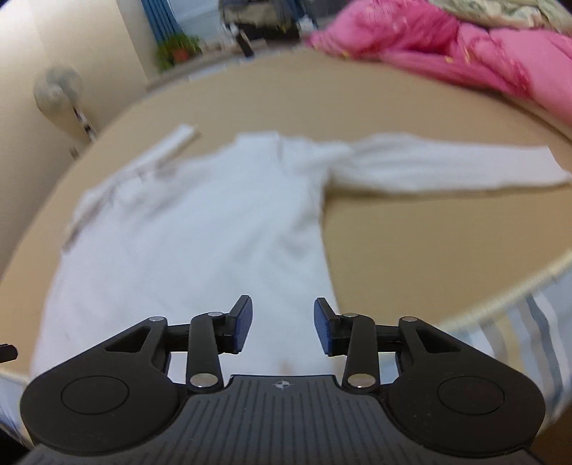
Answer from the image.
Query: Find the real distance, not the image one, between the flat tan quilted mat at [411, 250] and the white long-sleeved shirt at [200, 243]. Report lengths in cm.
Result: 24.2 centimeters
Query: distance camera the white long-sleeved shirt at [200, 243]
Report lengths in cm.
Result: 31.7 centimeters
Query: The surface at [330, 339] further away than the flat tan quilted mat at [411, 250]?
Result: no
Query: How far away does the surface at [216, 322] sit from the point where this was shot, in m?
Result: 0.095 meters
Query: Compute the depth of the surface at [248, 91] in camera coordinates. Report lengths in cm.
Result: 77.9 centimeters
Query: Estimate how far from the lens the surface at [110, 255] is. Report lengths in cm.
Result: 33.4 centimeters
